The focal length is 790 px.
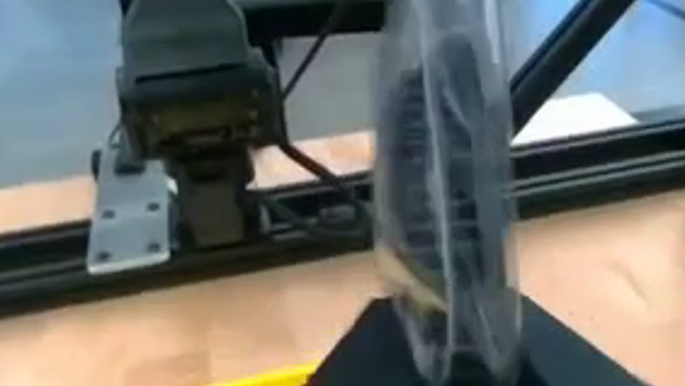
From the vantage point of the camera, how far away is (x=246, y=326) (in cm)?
46.1

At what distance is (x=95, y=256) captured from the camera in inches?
19.61

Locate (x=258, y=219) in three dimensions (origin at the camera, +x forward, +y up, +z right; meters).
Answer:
(0.521, -0.017, -0.054)

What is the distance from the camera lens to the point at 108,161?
0.613 m

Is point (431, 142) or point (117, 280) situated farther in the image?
point (117, 280)

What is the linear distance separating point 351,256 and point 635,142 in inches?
9.32

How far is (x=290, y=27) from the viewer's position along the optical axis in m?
0.851

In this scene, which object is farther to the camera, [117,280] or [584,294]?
[117,280]

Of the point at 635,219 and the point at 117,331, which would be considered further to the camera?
the point at 635,219

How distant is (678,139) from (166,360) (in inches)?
15.65

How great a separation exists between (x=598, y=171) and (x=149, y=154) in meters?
0.306

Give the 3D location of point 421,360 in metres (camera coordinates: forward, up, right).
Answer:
(0.079, -0.017, 0.008)

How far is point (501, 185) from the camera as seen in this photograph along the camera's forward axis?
0.080 m

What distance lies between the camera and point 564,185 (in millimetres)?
536

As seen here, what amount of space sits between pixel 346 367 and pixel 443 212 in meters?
0.019

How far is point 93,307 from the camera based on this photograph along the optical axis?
19.31 inches

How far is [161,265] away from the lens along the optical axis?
19.38 inches

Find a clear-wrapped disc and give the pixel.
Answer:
(443, 195)
